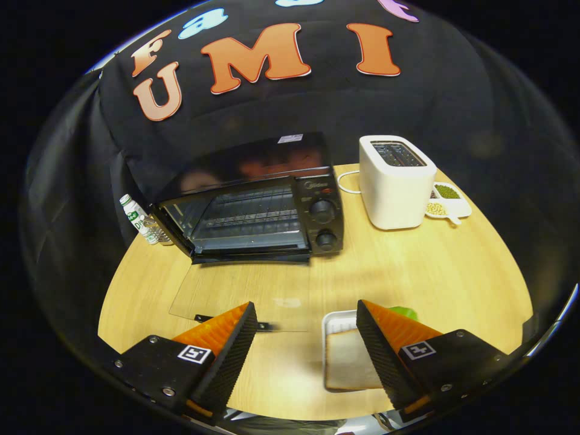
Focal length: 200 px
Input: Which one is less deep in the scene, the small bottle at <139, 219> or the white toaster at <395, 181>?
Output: The white toaster
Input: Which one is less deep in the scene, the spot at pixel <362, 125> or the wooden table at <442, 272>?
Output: The wooden table at <442, 272>
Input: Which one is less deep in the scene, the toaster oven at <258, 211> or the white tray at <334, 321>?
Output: The white tray
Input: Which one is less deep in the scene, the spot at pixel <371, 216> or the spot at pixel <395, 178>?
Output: The spot at pixel <395, 178>
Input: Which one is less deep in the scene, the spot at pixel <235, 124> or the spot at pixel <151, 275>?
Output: The spot at pixel <151, 275>
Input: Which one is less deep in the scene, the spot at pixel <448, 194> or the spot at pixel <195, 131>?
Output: The spot at pixel <448, 194>
